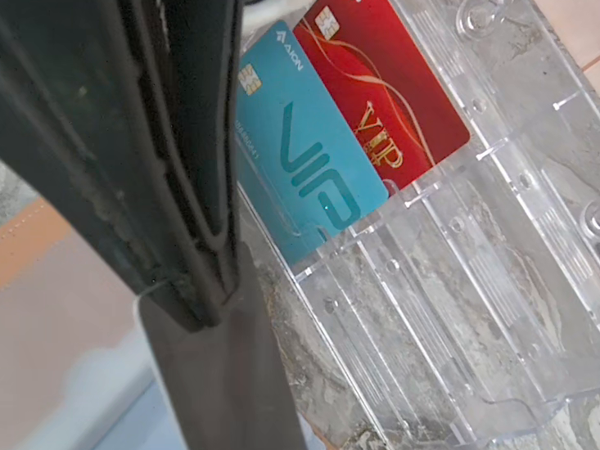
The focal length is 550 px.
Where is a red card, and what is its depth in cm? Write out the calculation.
Pixel: (356, 40)
Endpoints: (334, 100), (417, 48)
Size in pixels = √((417 − 334)² + (100 − 48)²) = 98 px
True size ≈ 4.0 cm
Distance from the camera = focal length × true size ÷ size in pixels = 550 × 4.0 ÷ 98 = 22.4 cm
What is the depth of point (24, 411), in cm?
19.2
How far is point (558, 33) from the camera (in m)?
0.474
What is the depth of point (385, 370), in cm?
26.4
